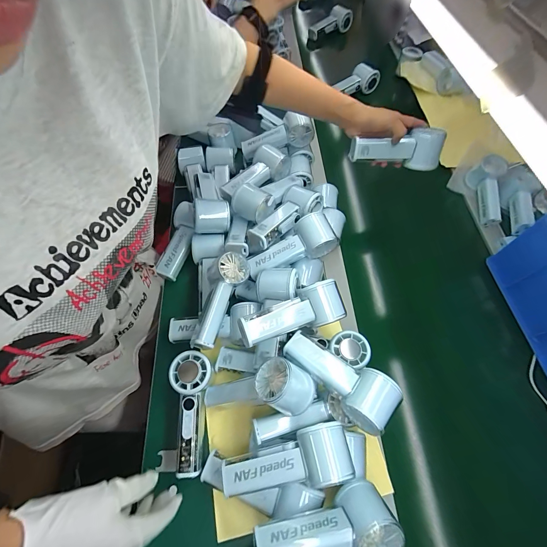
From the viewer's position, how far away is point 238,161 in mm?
637

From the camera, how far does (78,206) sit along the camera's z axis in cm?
20.2

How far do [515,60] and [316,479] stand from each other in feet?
1.274

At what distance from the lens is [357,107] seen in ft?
1.470

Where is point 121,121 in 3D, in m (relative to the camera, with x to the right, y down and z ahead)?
(-0.113, -0.113, 0.214)

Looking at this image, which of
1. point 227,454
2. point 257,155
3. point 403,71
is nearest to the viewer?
point 227,454

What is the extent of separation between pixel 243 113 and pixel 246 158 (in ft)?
0.500

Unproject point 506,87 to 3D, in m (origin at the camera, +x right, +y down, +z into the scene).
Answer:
(0.123, -0.098, 0.151)

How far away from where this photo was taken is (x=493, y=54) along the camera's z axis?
16.3 cm

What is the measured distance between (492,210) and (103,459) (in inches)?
48.34

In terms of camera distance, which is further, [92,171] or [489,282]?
[489,282]

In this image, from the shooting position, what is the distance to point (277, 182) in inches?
21.65

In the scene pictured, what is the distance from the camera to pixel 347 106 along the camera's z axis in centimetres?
45.1

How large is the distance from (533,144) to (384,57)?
1.179m

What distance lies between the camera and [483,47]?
0.170 meters

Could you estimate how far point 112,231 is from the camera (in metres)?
0.223

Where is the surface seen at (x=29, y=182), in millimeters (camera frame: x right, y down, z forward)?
(-152, -57, 179)

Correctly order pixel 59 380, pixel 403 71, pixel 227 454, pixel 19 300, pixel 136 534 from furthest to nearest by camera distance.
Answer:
pixel 403 71
pixel 227 454
pixel 59 380
pixel 136 534
pixel 19 300

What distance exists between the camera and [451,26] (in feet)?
0.660

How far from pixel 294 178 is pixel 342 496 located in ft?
1.631

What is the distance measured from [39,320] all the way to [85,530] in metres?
0.192

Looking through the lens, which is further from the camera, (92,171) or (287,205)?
(287,205)

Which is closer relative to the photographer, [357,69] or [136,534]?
[136,534]
